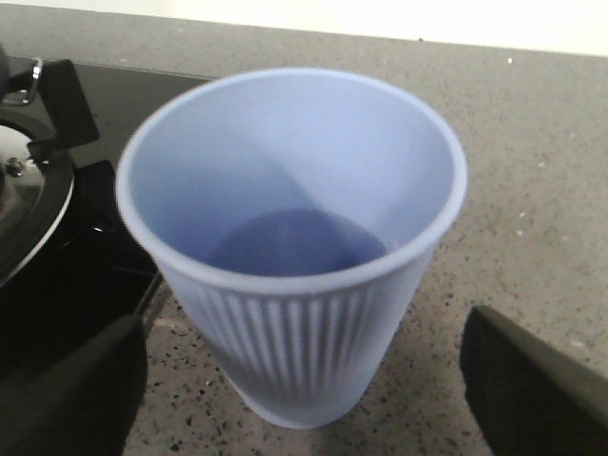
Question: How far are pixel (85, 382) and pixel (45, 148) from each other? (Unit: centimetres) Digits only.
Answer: 21.3

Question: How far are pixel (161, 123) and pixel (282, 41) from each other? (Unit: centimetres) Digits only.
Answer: 28.3

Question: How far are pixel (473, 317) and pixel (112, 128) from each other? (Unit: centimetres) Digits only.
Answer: 25.7

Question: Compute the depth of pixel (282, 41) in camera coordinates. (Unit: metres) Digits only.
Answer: 0.381

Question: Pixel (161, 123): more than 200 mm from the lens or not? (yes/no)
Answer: No.

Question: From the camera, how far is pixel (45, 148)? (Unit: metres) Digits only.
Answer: 0.252

